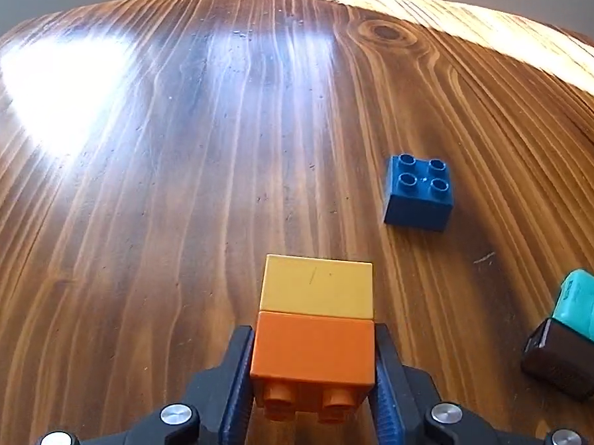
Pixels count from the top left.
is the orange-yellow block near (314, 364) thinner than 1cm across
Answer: No
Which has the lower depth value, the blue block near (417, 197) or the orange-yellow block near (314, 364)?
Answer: The orange-yellow block, I think.
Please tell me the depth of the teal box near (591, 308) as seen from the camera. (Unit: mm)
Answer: Somewhere near 147mm.
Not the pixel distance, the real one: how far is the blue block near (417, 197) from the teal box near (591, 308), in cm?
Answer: Roughly 9.7cm.
